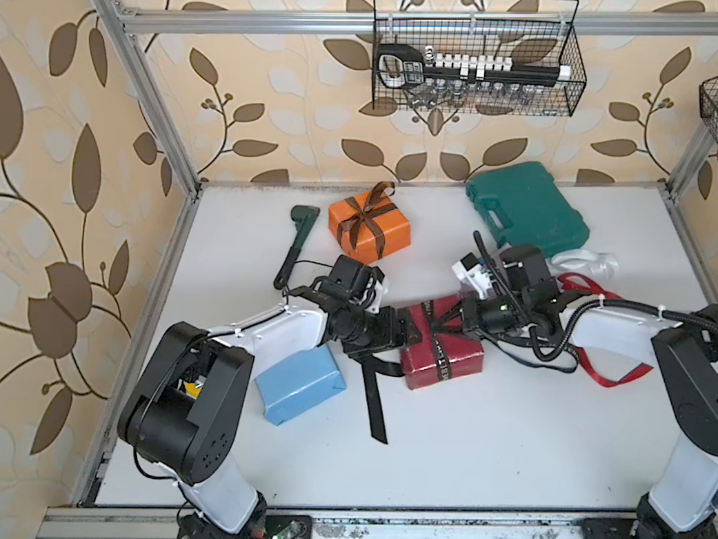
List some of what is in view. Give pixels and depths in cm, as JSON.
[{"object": "green plastic tool case", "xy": [522, 203], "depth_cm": 113.2}]
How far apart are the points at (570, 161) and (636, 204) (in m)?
0.18
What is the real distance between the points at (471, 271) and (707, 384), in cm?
42.5
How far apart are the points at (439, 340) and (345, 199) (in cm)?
38.8
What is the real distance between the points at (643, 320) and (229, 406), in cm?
44.9
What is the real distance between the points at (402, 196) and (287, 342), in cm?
67.0
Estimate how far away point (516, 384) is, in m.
0.92
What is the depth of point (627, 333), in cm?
58.3
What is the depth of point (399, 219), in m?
1.07
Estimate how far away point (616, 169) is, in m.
1.22
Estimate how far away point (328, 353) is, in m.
0.88
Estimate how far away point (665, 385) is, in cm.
52.1
